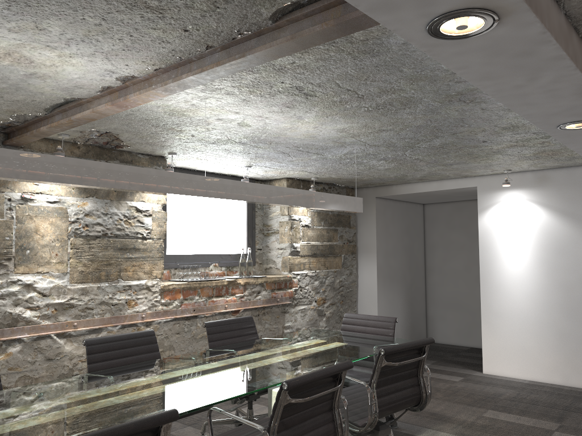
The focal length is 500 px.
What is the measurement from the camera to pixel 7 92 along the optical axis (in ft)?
8.38

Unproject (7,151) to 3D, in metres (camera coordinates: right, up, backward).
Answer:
(-1.09, 0.26, -1.93)

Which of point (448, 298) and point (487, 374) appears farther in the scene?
point (448, 298)

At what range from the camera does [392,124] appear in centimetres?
324

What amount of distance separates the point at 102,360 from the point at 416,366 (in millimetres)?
1825

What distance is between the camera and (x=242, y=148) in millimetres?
3971

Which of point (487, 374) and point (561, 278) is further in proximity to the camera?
point (487, 374)

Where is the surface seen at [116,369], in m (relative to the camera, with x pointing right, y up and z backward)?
(-0.94, -0.82, -2.71)

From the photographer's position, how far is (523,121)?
320 centimetres

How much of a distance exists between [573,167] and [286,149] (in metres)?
2.97

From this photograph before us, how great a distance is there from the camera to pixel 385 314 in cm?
646

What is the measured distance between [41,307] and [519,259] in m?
4.47

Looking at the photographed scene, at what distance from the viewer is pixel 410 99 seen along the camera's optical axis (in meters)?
2.71

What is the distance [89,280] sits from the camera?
3755mm

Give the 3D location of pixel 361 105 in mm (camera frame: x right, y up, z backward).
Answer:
(395, 631, -2834)

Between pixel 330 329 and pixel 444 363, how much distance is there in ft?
4.55

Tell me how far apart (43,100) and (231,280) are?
8.43ft

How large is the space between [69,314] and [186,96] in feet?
6.45

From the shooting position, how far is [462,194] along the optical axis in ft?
20.7

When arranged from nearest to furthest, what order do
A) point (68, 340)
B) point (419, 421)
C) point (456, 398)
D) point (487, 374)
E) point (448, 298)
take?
1. point (68, 340)
2. point (419, 421)
3. point (456, 398)
4. point (487, 374)
5. point (448, 298)

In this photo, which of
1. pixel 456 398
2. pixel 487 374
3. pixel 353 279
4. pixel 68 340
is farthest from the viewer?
pixel 353 279

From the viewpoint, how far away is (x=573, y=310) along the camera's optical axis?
4.91 meters
